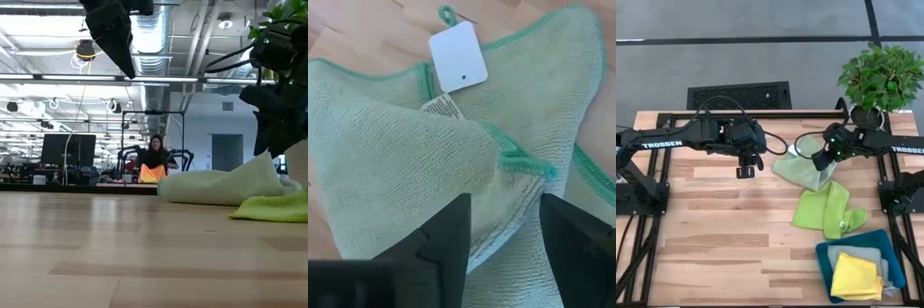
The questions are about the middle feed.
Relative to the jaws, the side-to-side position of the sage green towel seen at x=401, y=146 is 6 cm to the left.
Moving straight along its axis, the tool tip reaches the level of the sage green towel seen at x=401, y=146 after 6 cm.
